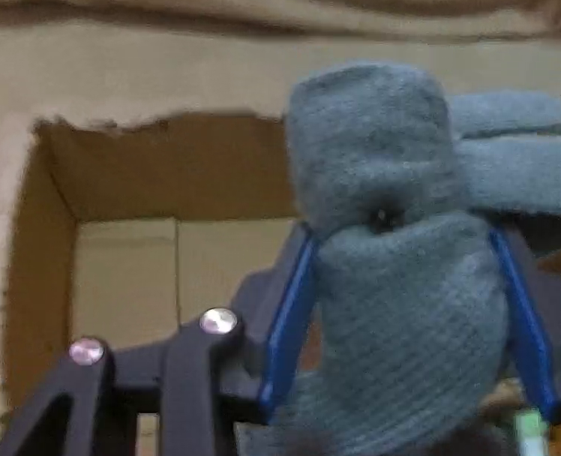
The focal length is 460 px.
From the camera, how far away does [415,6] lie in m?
0.309

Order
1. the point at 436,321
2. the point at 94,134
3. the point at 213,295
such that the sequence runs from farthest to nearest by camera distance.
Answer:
1. the point at 213,295
2. the point at 94,134
3. the point at 436,321

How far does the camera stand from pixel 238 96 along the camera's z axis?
281mm

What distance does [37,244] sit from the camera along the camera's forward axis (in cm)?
16.6

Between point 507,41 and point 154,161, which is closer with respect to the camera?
point 154,161

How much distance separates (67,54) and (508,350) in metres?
0.327

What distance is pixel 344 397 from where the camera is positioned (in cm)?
10.2

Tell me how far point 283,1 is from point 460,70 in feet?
0.465

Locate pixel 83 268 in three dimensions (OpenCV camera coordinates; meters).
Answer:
(-0.095, 0.023, 0.207)

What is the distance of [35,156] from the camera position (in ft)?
0.546

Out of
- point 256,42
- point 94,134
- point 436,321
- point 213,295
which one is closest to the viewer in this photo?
point 436,321

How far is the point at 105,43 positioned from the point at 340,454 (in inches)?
12.11

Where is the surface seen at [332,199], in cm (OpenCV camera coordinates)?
(1.2, -0.7, 10.7)

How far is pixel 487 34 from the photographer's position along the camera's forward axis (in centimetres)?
32.7

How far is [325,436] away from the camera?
0.332 ft

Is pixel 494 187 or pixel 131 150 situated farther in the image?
pixel 131 150

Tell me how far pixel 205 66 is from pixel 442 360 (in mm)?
258

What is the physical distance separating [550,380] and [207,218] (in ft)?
0.591

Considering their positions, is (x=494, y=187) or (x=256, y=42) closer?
(x=494, y=187)

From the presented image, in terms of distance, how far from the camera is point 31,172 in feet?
0.535

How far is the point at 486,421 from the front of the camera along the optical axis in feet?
0.521

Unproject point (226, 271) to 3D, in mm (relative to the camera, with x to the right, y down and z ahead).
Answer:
(-25, 20, 214)
